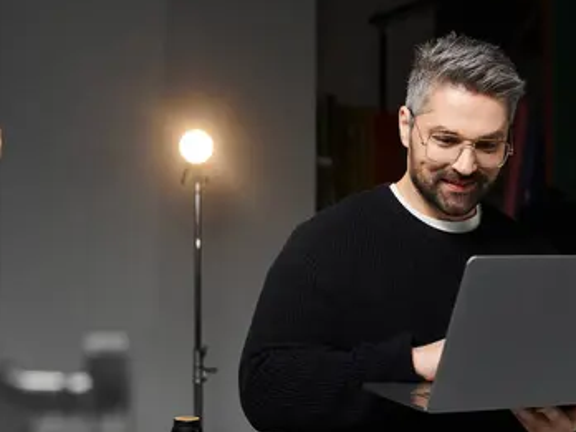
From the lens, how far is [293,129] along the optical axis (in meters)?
3.99

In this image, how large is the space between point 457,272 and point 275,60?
8.84 feet

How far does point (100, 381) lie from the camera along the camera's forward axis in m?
3.67

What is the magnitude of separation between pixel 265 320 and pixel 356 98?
3126 millimetres

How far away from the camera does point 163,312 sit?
3718mm

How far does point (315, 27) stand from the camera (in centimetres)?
408

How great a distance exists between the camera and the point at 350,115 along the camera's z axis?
14.2ft

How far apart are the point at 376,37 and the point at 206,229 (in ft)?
4.11

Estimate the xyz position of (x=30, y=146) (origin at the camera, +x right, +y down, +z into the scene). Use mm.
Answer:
(-874, -236, 3502)

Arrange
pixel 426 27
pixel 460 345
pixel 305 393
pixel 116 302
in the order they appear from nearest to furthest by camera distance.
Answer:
pixel 460 345 < pixel 305 393 < pixel 116 302 < pixel 426 27

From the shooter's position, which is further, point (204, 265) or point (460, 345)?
point (204, 265)

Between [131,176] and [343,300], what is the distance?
243 centimetres

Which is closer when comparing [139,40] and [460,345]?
[460,345]

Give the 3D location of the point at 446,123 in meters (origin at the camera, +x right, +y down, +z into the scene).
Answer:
(0.21, -0.12, 1.33)

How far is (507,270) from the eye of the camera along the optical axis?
1038mm

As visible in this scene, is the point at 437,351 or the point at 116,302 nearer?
the point at 437,351

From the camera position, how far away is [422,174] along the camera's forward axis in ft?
4.43

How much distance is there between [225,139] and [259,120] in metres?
0.16

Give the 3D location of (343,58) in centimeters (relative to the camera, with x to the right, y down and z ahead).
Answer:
(24, -68, 436)

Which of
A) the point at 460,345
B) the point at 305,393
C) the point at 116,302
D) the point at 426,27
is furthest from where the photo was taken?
the point at 426,27

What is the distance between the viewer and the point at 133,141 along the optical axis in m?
3.67

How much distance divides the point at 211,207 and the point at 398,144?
0.99 metres

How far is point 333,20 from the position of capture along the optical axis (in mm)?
4357
